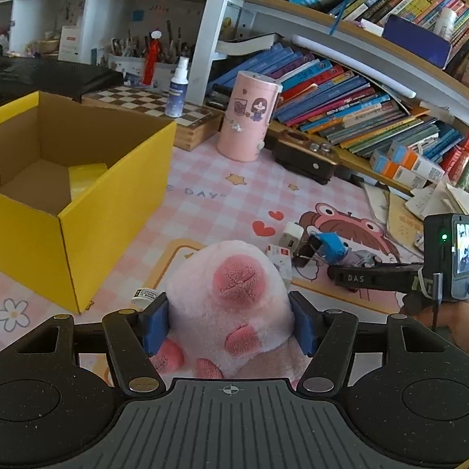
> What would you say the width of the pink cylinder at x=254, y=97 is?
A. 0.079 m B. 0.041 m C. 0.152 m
A. 0.079 m
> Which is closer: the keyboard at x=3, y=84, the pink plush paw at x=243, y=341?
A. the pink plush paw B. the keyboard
A. the pink plush paw
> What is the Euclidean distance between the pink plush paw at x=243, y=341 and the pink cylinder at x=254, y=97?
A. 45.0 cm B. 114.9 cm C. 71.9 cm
A. 45.0 cm
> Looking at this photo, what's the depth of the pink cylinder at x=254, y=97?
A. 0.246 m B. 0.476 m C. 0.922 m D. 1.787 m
B. 0.476 m
